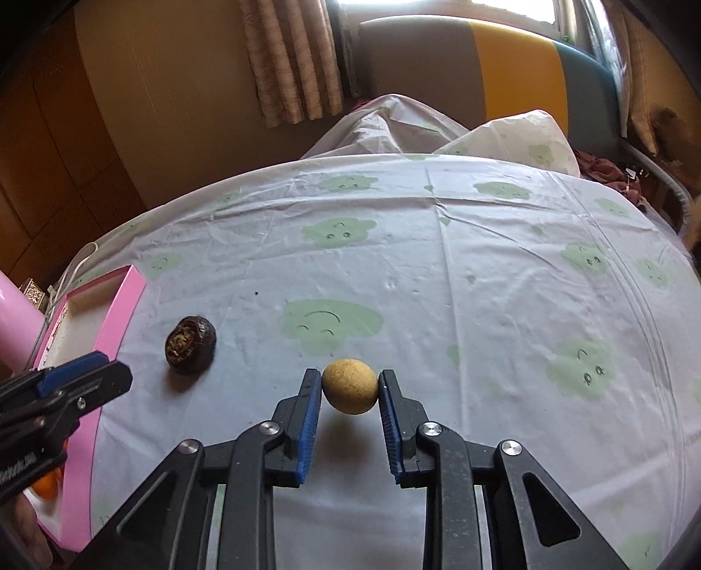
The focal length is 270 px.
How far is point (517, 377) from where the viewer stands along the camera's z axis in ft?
0.424

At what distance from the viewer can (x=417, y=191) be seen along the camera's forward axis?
0.261 m

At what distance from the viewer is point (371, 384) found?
4.34 inches

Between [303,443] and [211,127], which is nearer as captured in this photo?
[303,443]

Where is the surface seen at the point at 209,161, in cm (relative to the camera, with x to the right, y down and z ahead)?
(-70.2, -72.7, 108.8)

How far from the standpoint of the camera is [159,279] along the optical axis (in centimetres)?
24.7

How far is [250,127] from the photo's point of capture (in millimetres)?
952

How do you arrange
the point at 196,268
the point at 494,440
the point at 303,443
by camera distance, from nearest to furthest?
the point at 303,443 → the point at 494,440 → the point at 196,268

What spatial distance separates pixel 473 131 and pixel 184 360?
56.3 centimetres

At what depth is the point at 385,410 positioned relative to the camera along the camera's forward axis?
3.69 inches

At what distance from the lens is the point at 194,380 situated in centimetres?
16.2

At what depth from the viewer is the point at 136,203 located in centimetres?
123.9

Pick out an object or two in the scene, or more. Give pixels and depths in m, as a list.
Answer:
- small tan round fruit (349, 387): 0.107 m
- tablecloth (481, 285): 0.175 m

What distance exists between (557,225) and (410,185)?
16.6 centimetres

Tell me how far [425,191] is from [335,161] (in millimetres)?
151

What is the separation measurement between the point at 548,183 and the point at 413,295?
27.6 centimetres

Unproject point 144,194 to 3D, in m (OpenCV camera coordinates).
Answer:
(-1.303, -0.713, 1.242)

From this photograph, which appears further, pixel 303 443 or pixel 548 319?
pixel 548 319
